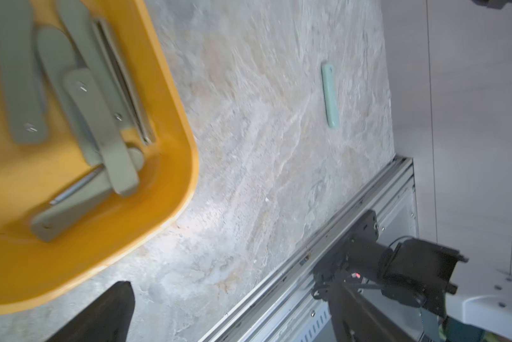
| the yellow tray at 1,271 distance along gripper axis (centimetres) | 3.2 |
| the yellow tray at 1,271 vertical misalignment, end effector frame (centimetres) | down: 2.9 |
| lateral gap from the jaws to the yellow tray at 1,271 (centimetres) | left: 15.0 |
